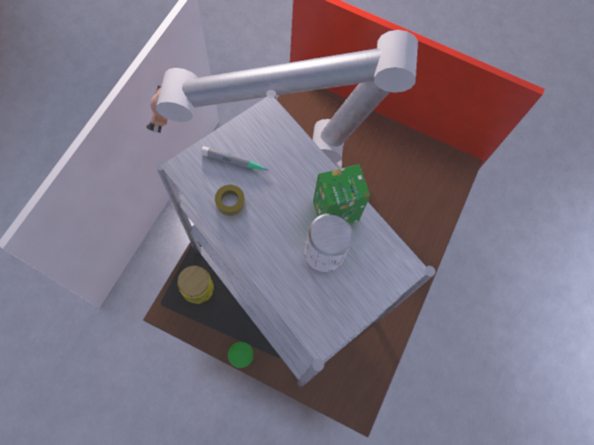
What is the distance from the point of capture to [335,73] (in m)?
1.131

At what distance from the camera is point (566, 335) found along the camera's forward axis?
6.930 feet

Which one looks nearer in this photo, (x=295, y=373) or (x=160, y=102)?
(x=160, y=102)

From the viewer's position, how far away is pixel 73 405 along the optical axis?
1940 millimetres

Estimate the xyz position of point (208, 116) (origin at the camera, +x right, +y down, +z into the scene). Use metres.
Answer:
(-0.371, -0.446, 2.217)

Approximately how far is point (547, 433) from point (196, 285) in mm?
1485

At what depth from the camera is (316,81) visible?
114.9 centimetres

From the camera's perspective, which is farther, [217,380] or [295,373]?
[217,380]

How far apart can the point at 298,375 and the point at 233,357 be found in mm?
184

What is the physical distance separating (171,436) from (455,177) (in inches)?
53.08

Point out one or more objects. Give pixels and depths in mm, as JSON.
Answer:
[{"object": "ball", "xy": [240, 354], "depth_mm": 1370}, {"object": "jar", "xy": [195, 284], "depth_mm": 1395}, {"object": "marker", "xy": [230, 159], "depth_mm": 1006}]

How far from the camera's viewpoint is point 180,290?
139.0cm

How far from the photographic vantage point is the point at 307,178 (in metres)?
1.017

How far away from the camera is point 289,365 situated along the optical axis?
1425 millimetres

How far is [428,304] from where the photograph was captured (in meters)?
2.131

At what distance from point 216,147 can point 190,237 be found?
0.419 metres

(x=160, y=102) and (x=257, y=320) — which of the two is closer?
(x=160, y=102)

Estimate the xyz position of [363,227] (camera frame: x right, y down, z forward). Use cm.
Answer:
(12.5, 0.9, 98.8)
